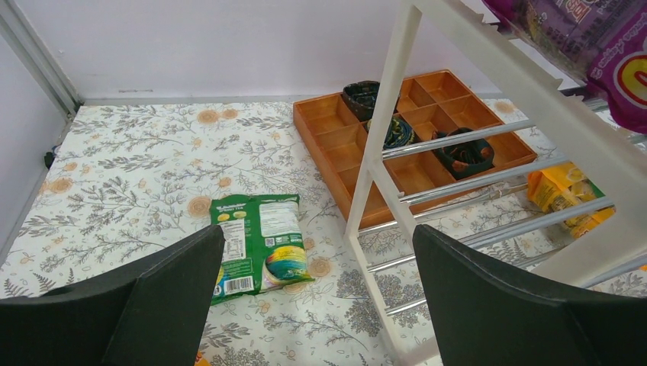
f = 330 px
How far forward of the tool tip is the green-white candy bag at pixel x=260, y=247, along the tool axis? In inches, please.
5.3

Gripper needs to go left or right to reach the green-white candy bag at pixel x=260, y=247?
left

